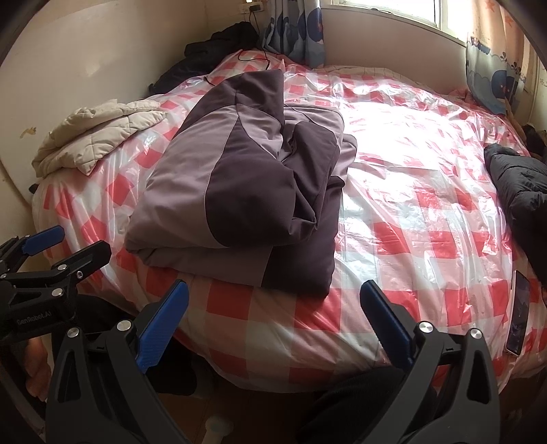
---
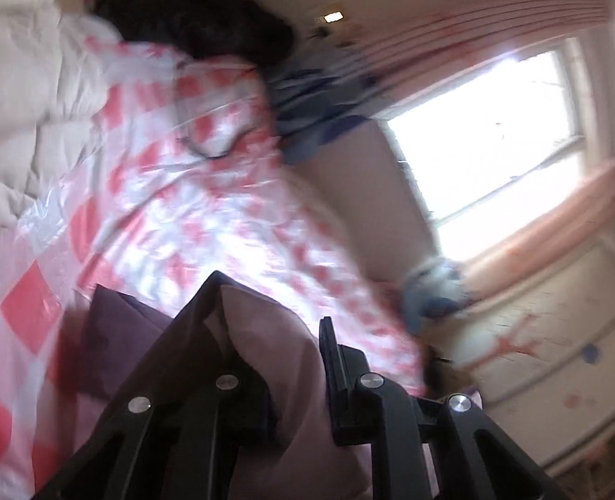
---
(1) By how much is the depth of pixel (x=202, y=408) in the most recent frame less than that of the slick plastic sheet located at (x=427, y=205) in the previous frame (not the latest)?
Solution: 25.3cm
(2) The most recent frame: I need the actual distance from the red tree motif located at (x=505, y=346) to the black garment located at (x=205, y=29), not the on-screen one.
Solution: 211.8cm
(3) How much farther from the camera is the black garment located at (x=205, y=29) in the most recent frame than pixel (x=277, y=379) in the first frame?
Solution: 21.3cm
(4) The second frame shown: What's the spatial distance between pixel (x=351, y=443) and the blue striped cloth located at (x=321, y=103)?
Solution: 100.4cm
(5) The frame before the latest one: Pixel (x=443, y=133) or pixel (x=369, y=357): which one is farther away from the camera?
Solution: pixel (x=443, y=133)
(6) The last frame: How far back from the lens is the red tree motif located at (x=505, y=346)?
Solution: 145.6cm
